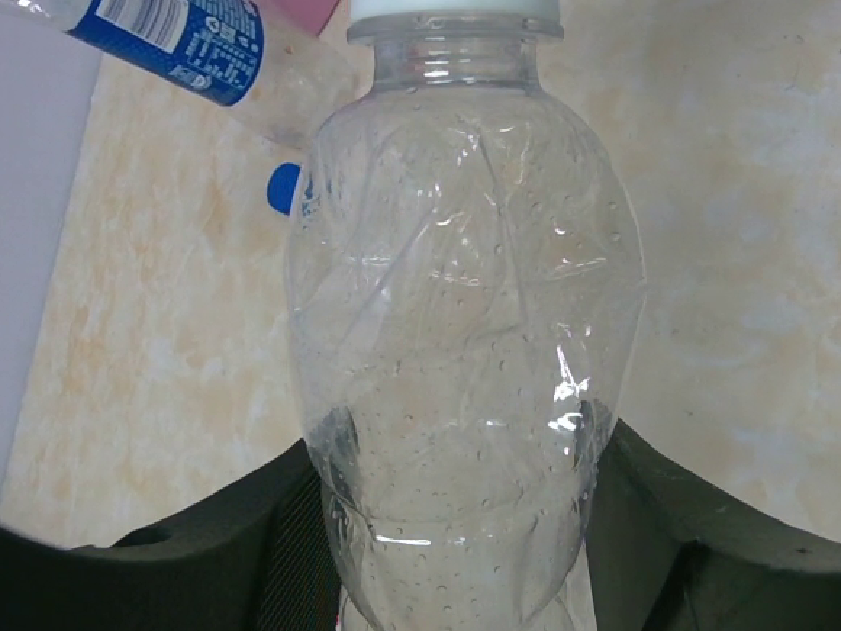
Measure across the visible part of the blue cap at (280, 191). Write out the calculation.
Actual span ≈ 2.8 cm
Opposite edges: (276, 209), (288, 163)
Apparent span = √((288 - 276)² + (209 - 163)²) = 48 px
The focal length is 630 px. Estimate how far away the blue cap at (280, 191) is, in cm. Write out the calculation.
Distance from the camera = focal length · actual span / apparent span = 630 · 2.8 / 48 = 36.8 cm
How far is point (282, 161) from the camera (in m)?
0.397
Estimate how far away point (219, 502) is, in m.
0.087
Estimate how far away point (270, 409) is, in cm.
36.6
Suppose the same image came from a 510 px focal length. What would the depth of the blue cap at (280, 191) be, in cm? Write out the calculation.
Distance from the camera = focal length · actual span / apparent span = 510 · 2.8 / 48 = 29.8 cm
